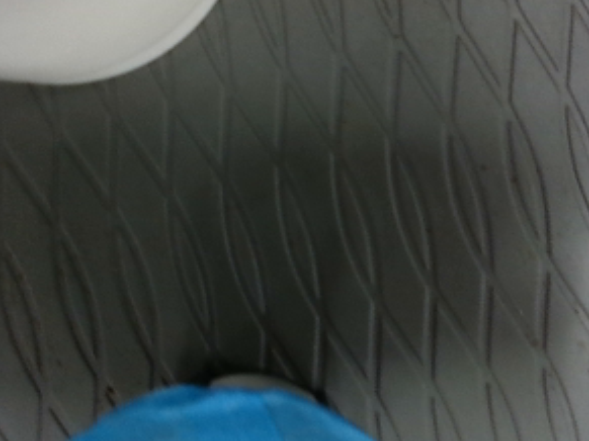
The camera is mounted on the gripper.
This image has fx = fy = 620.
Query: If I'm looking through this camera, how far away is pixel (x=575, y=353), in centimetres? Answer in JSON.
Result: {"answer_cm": 10.9}
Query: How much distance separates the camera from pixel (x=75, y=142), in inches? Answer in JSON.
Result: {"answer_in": 4.1}
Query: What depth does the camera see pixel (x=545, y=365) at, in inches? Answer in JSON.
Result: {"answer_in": 4.3}
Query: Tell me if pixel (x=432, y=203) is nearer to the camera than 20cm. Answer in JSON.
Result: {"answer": true}
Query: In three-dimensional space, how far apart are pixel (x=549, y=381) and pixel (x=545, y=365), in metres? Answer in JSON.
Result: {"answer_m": 0.003}
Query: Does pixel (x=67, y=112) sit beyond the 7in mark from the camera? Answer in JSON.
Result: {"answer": false}
